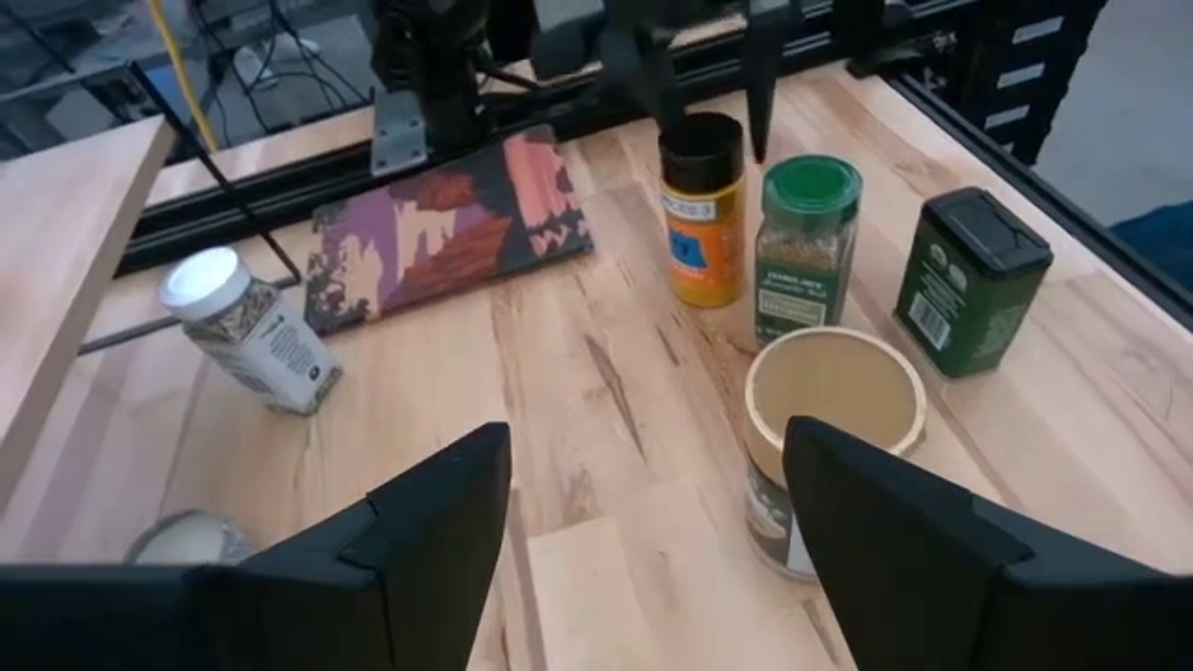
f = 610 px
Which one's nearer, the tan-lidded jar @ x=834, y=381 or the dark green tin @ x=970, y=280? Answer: tan-lidded jar
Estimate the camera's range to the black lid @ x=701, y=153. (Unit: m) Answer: 0.303
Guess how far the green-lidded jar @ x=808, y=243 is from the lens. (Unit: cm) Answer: 28.2
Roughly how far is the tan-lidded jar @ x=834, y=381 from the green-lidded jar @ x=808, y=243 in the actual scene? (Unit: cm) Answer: 9.1
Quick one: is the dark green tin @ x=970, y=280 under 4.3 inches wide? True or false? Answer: true
